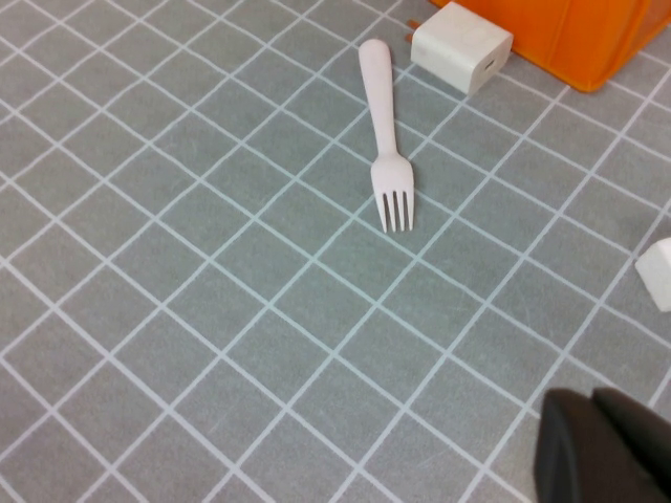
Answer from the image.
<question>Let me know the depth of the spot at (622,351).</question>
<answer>roughly 35.6 cm</answer>
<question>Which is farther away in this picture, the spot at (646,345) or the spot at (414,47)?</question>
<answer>the spot at (414,47)</answer>
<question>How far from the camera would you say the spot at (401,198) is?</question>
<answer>roughly 39.6 cm</answer>
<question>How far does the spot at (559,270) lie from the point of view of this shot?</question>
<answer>roughly 38.1 cm</answer>
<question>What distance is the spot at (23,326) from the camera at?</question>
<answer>roughly 37.1 cm</answer>
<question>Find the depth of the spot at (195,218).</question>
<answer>roughly 40.4 cm</answer>
